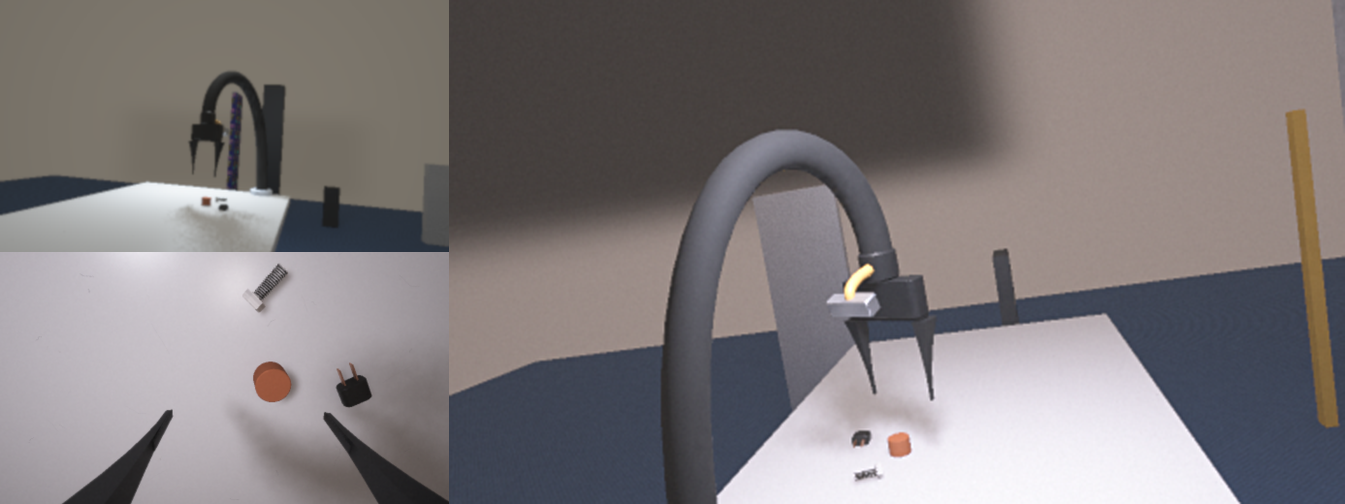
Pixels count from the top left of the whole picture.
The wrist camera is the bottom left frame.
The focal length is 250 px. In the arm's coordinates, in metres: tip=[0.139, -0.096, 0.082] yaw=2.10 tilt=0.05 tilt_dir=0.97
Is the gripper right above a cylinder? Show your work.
Cylinder: pixel (272, 382)
Where the gripper would land: (242, 369)
Gap right in the picture ≈ 0.026 m
Gap up in the picture ≈ -0.003 m
Picture right, in the arm's axes = (cos(yaw), sin(yaw)) = (cos(2.10), sin(2.10)) = (-0.505, 0.863)
Picture up, in the arm's axes = (-sin(yaw), cos(yaw)) = (-0.863, -0.505)
Move = gap right * picture right + gap up * picture up = 0.026 * (-0.505, 0.863) + (-0.003) * (-0.863, -0.505) = (-0.011, 0.024) m
Goal = tip + move = (0.139, -0.096) + (-0.011, 0.024) = (0.128, -0.072) m
Distance to move = sqrt((-0.011)^2 + 0.024^2) = 0.026 m
Lined up (within 0.02 m)? 0.026 >= 0.02, so no
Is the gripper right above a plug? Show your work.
Plug: pixel (353, 389)
Where the gripper would land: (242, 369)
Gap right in the picture ≈ 0.107 m
Gap up in the picture ≈ -0.013 m
Picture right, in the arm's axes = (cos(yaw), sin(yaw)) = (cos(2.10), sin(2.10)) = (-0.505, 0.863)
Picture up, in the arm's axes = (-sin(yaw), cos(yaw)) = (-0.863, -0.505)
Move = gap right * picture right + gap up * picture up = 0.107 * (-0.505, 0.863) + (-0.013) * (-0.863, -0.505) = (-0.043, 0.099) m
Goal = tip + move = (0.139, -0.096) + (-0.043, 0.099) = (0.096, 0.003) m
Distance to move = sqrt((-0.043)^2 + 0.099^2) = 0.108 m
Lined up (within 0.02 m)? 0.108 >= 0.02, so no
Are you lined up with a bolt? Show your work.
Bolt: pixel (265, 288)
Where the gripper would land: (242, 369)
Gap right in the picture ≈ 0.016 m
Gap up in the picture ≈ 0.076 m
Picture right, in the arm's axes = (cos(yaw), sin(yaw)) = (cos(2.10), sin(2.10)) = (-0.505, 0.863)
Picture up, in the arm's axes = (-sin(yaw), cos(yaw)) = (-0.863, -0.505)
Move = gap right * picture right + gap up * picture up = 0.016 * (-0.505, 0.863) + 0.076 * (-0.863, -0.505) = (-0.074, -0.025) m
Goal = tip + move = (0.139, -0.096) + (-0.074, -0.025) = (0.065, -0.121) m
Distance to move = sqrt((-0.074)^2 + (-0.025)^2) = 0.078 m
Lined up (within 0.02 m)? 0.078 >= 0.02, so no
